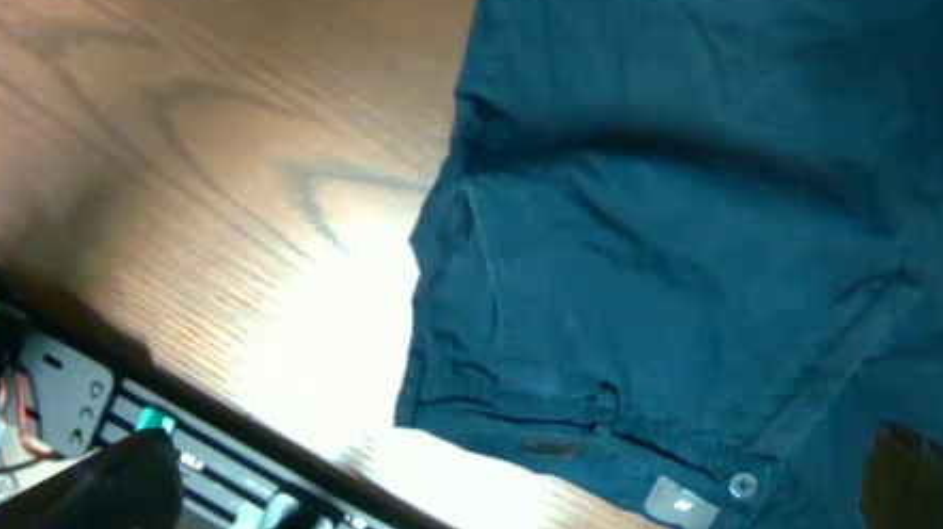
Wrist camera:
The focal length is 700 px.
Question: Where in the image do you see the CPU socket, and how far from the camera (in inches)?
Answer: The camera can't see the CPU socket from here.

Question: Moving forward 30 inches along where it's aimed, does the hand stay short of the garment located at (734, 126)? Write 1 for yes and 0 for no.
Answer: 0

